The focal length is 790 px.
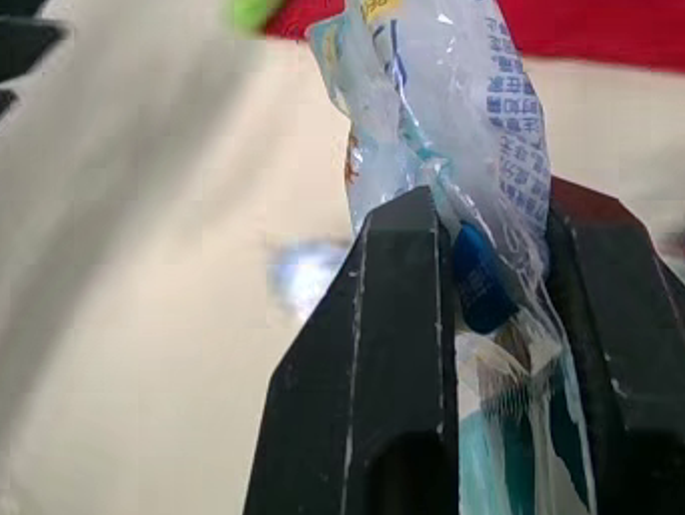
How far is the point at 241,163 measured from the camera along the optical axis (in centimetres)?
37.4

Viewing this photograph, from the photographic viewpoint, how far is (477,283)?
0.270ft

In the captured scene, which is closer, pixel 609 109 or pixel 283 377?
pixel 283 377

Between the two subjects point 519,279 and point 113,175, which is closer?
point 519,279

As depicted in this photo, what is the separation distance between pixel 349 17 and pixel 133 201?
34.0cm

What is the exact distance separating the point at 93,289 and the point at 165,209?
5.9cm

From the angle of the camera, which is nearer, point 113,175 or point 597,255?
point 597,255

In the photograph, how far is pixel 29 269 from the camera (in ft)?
1.563

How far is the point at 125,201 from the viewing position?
1.426ft

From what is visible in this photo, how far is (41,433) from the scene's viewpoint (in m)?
0.393

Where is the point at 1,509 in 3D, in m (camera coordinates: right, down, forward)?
(-0.159, 0.117, 0.390)

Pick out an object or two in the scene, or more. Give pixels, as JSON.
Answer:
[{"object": "clear packet", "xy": [435, 71]}]

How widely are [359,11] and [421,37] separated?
0.60 inches

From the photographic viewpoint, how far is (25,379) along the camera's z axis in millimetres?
426

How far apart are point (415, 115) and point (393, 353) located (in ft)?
0.103

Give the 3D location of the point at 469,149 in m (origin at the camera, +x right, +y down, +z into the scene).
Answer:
(0.014, -0.012, 0.082)

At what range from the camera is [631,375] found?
2.46 inches

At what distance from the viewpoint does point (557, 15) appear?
0.264 metres
